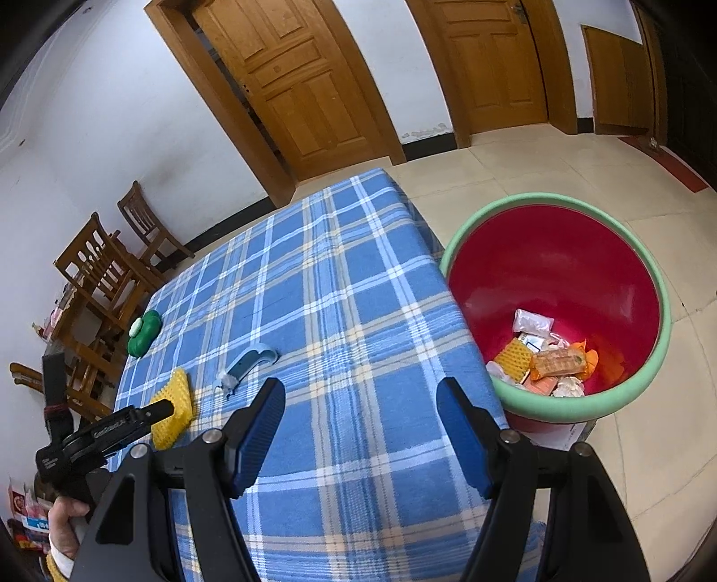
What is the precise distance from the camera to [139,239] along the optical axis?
6.329ft

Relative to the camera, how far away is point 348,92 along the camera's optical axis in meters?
1.368

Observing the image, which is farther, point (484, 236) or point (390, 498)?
point (484, 236)

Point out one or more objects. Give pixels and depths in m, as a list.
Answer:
- red bin [556,269]: 0.302 m

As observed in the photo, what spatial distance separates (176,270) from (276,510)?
265.2 centimetres

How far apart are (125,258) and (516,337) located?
1891 millimetres

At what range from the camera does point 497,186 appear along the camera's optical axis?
111.9 centimetres

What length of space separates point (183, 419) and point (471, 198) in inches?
51.55

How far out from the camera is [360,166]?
1785mm

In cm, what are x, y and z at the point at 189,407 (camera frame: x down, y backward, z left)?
(10.1, -23.9, 17.9)

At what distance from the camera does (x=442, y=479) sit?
130 mm

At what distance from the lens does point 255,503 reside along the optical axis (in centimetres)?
16.0

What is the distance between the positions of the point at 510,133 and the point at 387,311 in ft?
6.526

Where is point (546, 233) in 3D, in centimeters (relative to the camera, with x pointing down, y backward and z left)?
(-9.5, -27.1, -22.9)

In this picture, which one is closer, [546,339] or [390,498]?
[390,498]

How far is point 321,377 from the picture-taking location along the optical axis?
0.679ft

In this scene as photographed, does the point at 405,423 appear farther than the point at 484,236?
No

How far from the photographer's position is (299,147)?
5.825 ft
